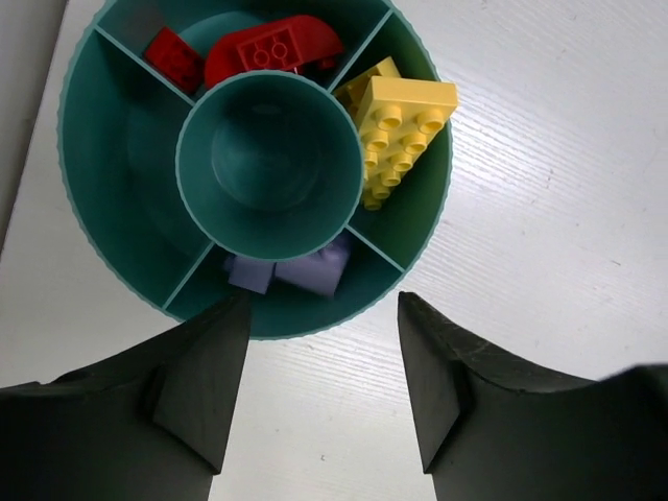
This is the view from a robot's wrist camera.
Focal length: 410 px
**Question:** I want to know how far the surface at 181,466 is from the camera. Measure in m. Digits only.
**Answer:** 0.086

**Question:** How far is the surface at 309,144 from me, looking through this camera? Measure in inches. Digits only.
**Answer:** 8.8

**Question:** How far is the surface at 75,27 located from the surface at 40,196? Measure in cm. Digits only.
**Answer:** 9.3

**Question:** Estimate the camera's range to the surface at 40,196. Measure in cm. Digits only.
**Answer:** 23.0

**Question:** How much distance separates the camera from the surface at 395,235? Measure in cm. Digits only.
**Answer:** 19.8

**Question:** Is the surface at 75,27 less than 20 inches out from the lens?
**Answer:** yes

